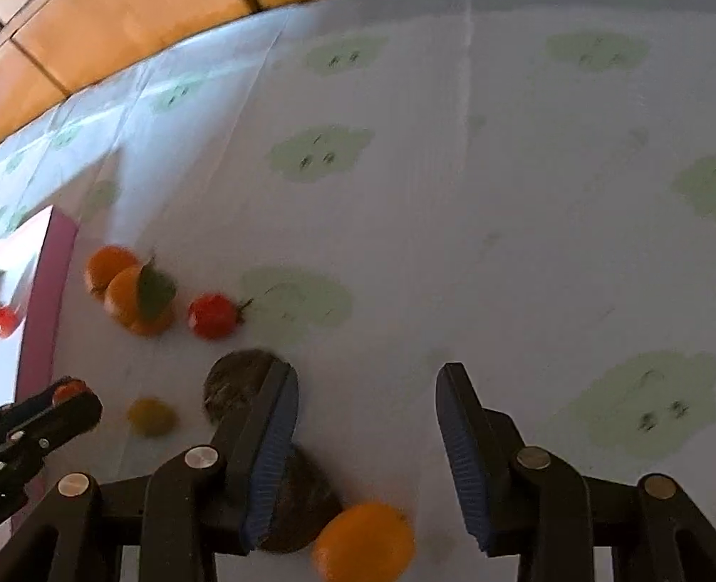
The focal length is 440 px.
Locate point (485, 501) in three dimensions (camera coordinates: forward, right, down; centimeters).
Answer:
(6.8, 2.2, 3.7)

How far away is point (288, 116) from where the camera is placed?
278 millimetres

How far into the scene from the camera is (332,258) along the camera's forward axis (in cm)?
22.3

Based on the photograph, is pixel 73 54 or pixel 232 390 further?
pixel 73 54

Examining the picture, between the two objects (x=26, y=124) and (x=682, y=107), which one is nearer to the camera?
(x=682, y=107)

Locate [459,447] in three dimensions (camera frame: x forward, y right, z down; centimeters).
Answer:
(8.5, 2.1, 3.3)

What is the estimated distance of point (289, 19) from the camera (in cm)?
33.4

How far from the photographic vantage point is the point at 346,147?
0.248m

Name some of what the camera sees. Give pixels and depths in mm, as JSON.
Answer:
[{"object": "small orange fruit", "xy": [365, 548], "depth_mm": 137}, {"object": "yellow fruit", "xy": [152, 416], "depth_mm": 205}]

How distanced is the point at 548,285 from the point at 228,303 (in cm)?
15.5

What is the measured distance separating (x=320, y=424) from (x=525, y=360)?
0.093 metres

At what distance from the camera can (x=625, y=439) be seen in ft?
0.470

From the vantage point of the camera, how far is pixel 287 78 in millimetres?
296

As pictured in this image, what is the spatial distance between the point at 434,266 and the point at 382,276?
2.6cm

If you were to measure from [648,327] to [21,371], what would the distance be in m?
0.369

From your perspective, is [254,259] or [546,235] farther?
[254,259]

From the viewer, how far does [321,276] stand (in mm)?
221

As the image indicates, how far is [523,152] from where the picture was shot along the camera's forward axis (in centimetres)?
20.7
